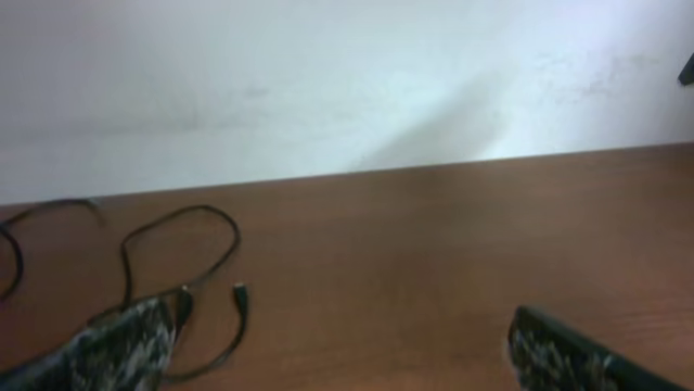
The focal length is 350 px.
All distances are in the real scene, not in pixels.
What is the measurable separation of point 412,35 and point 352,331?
47.5cm

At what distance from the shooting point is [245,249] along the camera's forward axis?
50.5 cm

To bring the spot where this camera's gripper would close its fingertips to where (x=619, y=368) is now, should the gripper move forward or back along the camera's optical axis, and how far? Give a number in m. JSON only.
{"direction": "back", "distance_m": 0.033}

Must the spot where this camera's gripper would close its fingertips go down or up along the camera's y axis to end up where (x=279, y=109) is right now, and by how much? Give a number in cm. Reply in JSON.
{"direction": "up", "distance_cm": 18.6}

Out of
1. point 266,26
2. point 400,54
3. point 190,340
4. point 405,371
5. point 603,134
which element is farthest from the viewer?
point 603,134

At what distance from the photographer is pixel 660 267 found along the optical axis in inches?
17.79

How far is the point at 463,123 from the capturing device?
682mm

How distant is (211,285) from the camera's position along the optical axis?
0.44 metres

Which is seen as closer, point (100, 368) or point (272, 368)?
point (100, 368)

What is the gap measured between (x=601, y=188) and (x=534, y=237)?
22.9cm

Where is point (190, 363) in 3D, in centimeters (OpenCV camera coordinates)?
(-15.9, 16.7, 35.1)

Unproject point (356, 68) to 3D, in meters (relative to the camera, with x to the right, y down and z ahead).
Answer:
(0.014, -0.217, 0.600)

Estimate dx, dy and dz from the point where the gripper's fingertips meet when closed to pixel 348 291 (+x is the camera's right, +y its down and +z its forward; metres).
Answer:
(0.002, 0.082, 0.335)

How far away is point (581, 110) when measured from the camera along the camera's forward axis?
2.325ft

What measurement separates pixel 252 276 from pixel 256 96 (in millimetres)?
309

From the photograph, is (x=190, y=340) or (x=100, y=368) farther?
(x=190, y=340)

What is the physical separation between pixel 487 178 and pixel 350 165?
0.860 feet

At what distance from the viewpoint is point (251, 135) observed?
629mm

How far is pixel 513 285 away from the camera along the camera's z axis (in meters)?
0.43

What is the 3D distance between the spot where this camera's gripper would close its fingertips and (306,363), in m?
0.29

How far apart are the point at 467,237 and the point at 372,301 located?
0.620ft

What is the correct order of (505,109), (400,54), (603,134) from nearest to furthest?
1. (400,54)
2. (505,109)
3. (603,134)

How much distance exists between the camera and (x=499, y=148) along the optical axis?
72.4 centimetres

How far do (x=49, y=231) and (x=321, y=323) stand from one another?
47.7cm

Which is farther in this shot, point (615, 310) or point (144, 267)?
point (144, 267)

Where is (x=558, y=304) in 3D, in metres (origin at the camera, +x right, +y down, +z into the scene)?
(0.245, 0.125, 0.405)

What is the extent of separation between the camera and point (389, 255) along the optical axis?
1.588ft
